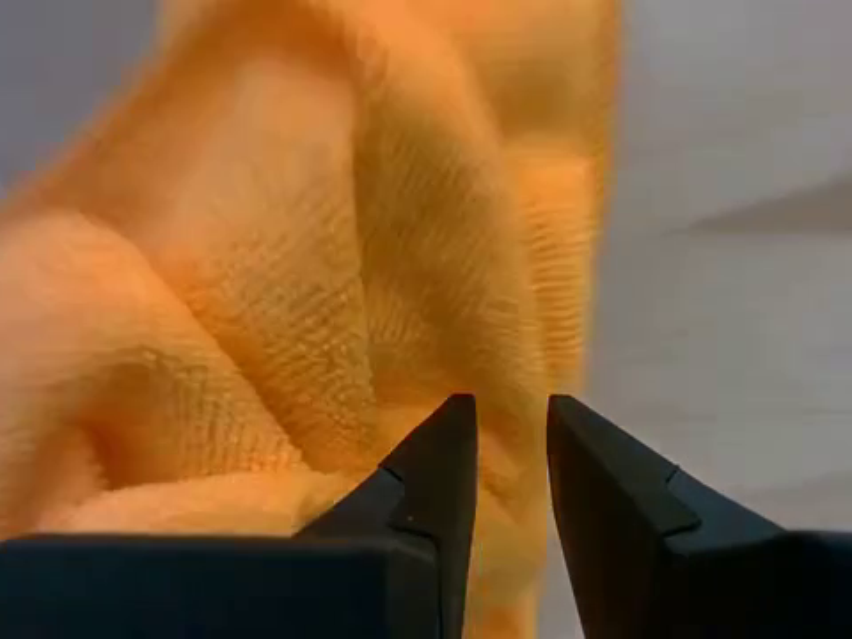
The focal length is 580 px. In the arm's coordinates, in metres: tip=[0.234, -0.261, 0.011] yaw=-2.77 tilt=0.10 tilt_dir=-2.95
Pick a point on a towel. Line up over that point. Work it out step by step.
Towel: pixel (338, 267)
Spot straight below the gripper: (511, 404)
Error right in the image ≈ -0.031 m
Error up in the image ≈ 0.030 m
Image right, in the arm's axes = (cos(yaw), sin(yaw)) = (cos(-2.77), sin(-2.77)) = (-0.932, -0.363)
Image up, in the arm's axes = (-sin(yaw), cos(yaw)) = (0.363, -0.932)
Move = error right × image right + error up × image up = -0.031 × (-0.932, -0.363) + 0.030 × (0.363, -0.932) = (0.040, -0.017) m
New position = tip + move = (0.234, -0.261) + (0.040, -0.017) = (0.274, -0.278) m
Distance to move = √(0.040² + (-0.017)²) = 0.043 m
Lined up to begin with (within 0.02 m)? 0.043 ≥ 0.02, so no
